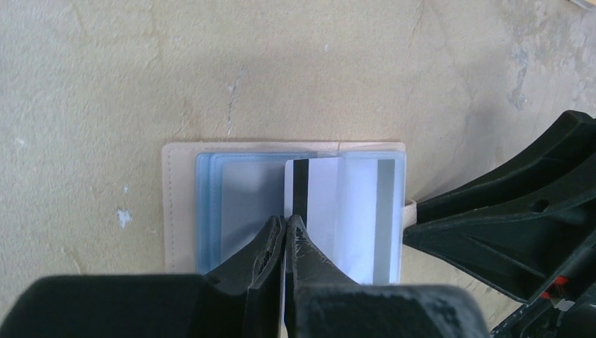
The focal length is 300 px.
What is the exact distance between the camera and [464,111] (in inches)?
9.88

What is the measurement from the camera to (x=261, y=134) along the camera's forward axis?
0.163 m

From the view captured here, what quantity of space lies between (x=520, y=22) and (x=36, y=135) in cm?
36.6

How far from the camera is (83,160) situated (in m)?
0.124

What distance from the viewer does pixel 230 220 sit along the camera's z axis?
159mm

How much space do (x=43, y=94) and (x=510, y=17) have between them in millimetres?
341

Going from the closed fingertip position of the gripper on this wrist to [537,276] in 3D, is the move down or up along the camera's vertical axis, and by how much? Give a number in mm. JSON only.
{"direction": "down", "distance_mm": 35}

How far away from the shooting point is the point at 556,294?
0.562ft

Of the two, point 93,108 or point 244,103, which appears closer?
point 93,108

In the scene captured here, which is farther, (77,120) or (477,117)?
(477,117)

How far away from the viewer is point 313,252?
0.095 meters

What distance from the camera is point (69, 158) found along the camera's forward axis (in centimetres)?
12.2

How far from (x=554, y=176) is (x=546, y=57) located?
0.204 meters

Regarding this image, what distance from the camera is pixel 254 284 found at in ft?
0.226

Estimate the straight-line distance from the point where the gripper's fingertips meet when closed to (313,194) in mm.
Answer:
29

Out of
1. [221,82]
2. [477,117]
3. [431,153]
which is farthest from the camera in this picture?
[477,117]

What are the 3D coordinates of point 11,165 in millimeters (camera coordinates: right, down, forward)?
(-110, -2, 113)

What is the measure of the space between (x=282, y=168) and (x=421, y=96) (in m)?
0.123

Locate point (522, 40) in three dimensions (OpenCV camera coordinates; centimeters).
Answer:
(20.8, -12.4, 28.2)

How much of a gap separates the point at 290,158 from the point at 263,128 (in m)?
0.024

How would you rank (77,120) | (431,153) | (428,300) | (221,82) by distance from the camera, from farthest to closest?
1. (431,153)
2. (221,82)
3. (77,120)
4. (428,300)

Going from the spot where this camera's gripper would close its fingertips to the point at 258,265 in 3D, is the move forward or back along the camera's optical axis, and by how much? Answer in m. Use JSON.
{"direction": "back", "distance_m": 0.064}

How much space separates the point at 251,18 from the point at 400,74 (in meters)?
0.110

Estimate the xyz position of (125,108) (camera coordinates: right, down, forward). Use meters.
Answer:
(-0.076, -0.027, 0.129)

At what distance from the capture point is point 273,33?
0.158 m

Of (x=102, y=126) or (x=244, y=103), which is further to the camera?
(x=244, y=103)

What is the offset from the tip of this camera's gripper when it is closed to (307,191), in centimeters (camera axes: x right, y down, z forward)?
(1.0, -1.4, 1.8)
